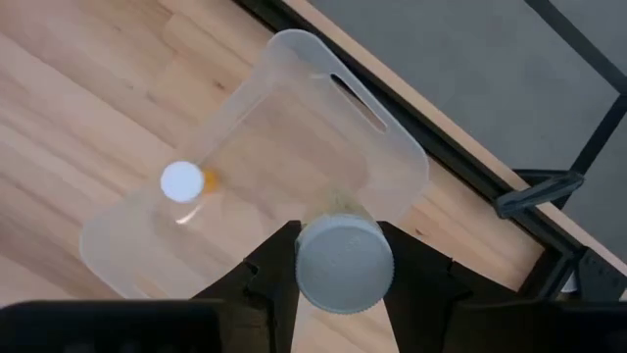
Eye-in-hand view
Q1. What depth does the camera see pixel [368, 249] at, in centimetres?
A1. 8.2 centimetres.

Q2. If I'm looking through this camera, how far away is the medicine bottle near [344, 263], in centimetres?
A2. 8.2 centimetres from the camera.

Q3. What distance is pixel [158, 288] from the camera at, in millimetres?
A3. I'd estimate 269 millimetres.

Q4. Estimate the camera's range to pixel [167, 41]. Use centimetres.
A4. Looks like 26.5 centimetres.

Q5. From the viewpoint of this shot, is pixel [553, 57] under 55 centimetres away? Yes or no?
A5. no

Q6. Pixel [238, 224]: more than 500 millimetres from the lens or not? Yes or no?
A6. no

